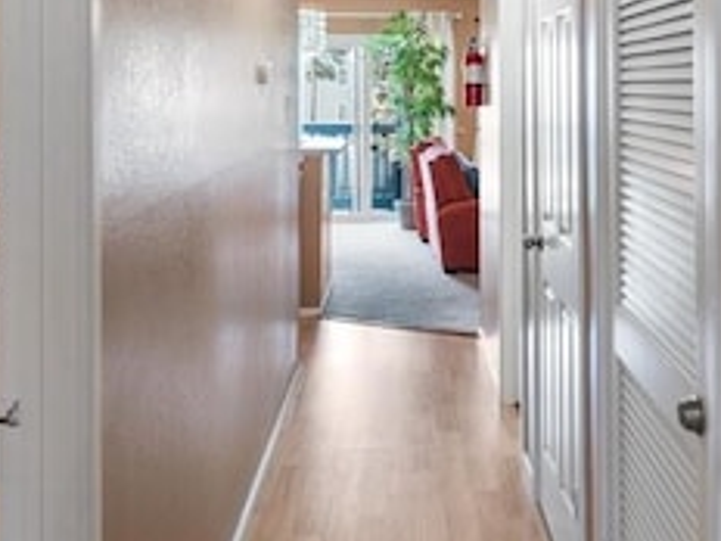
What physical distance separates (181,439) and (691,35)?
4.73ft

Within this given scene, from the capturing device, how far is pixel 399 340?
214 inches

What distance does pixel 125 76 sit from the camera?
5.60 feet

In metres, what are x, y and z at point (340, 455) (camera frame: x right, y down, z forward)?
(-0.06, 0.68, 3.71)

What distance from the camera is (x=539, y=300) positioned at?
3.09 metres

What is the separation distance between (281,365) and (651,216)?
2676 mm

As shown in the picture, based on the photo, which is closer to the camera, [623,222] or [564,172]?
[623,222]

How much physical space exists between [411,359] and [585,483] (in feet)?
8.84

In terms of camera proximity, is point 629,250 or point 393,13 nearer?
point 629,250

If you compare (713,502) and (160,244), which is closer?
(713,502)

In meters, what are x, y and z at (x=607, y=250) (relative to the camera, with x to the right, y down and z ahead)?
(0.54, -0.05, 2.03)

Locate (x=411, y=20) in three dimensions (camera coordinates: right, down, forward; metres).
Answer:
(0.52, -2.48, 9.13)

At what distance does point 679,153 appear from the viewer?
5.04ft

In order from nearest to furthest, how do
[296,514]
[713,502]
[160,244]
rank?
[713,502]
[160,244]
[296,514]

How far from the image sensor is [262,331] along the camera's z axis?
11.8ft

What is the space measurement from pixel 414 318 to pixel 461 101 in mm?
4046

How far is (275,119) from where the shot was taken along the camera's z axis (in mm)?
3893

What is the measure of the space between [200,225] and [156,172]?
1.64ft

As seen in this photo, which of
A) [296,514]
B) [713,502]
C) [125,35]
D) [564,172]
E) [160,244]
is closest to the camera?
[713,502]

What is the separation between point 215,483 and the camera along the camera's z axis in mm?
2662

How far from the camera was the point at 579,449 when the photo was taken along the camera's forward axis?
2.45 metres

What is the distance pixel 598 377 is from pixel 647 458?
0.38 meters

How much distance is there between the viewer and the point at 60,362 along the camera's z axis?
4.96ft
